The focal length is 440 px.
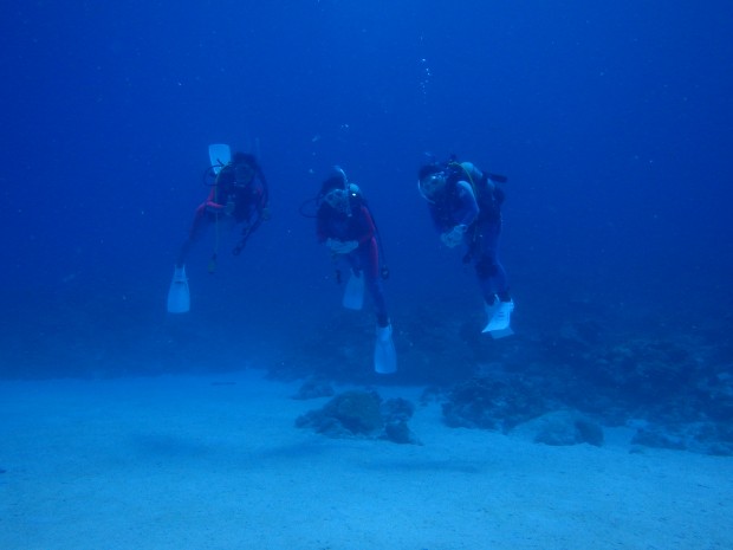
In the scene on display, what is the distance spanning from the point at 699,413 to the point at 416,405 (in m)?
6.22

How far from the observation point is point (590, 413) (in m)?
10.1

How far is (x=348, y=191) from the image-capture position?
776 cm

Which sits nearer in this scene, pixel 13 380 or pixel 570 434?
pixel 570 434

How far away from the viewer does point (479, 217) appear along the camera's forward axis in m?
8.05

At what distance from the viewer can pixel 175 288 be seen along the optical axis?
9.21 metres

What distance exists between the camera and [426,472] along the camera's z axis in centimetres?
601

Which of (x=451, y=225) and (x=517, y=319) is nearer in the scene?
(x=451, y=225)

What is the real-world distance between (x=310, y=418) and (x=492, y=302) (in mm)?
4451

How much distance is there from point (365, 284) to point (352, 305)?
0.60 m

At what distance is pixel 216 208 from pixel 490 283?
532 cm

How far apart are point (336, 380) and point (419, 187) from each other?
9.58m

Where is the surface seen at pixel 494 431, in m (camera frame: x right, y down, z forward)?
(2.58, 3.14, 8.86)

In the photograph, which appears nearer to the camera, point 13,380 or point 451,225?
point 451,225

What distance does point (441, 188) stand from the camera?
7406mm

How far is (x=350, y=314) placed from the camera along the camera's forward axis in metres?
18.7

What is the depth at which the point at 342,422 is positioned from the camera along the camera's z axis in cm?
860

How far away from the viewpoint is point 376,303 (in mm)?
8875

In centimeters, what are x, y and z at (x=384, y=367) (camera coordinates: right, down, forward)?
(37, 186, 888)

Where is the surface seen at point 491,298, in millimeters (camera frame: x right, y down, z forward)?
(2393, 454, 8438)

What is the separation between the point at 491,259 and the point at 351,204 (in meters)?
2.77
